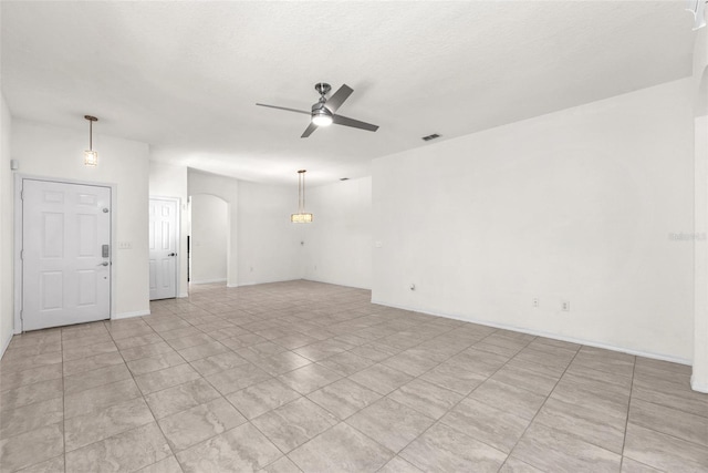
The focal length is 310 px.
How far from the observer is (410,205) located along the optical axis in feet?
18.3

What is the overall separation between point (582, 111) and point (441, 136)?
1789 mm

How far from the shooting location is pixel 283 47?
8.39ft

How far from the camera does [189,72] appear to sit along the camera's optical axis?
116 inches

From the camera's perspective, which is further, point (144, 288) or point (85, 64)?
point (144, 288)

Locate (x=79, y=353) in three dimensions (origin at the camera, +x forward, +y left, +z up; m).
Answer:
(3.48, 3.12, -1.33)

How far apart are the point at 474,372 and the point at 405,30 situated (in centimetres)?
309

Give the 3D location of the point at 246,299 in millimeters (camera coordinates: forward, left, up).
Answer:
(6570, 2316, -1354)

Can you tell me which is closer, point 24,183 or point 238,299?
point 24,183

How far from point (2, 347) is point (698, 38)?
24.0 ft

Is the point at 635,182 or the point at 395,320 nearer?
the point at 635,182

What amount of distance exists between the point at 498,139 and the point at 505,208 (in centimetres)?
102

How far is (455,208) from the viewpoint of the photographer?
495 cm

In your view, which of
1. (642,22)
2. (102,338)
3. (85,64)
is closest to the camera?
(642,22)

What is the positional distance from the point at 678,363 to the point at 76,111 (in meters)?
7.43

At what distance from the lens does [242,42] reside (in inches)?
98.6

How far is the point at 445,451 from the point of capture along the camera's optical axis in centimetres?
191

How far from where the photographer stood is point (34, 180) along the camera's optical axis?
168 inches

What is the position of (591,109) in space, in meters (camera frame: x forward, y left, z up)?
(3.67, -2.84, 1.52)

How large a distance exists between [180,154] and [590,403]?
22.2 feet

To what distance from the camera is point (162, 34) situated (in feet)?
7.85

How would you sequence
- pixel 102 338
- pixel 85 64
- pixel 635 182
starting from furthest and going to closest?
1. pixel 102 338
2. pixel 635 182
3. pixel 85 64

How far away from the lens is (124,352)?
11.5ft
